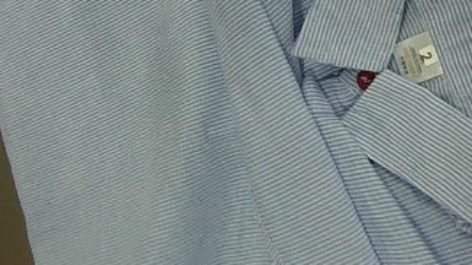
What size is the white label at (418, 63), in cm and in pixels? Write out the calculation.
Real size: about 2.5 cm
Edge pixels: (409, 38), (425, 81)
Size in the image = sqrt((425 - 409)^2 + (81 - 38)^2) = 46 px
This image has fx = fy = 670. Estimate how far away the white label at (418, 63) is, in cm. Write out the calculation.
Distance = focal length * real size / size in the image = 670 * 2.5 / 46 = 36.4 cm
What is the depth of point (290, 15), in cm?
40.7
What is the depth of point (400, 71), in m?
0.380
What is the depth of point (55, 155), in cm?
49.3
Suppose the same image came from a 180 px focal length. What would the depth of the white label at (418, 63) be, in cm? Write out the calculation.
Distance = focal length * real size / size in the image = 180 * 2.5 / 46 = 9.8 cm
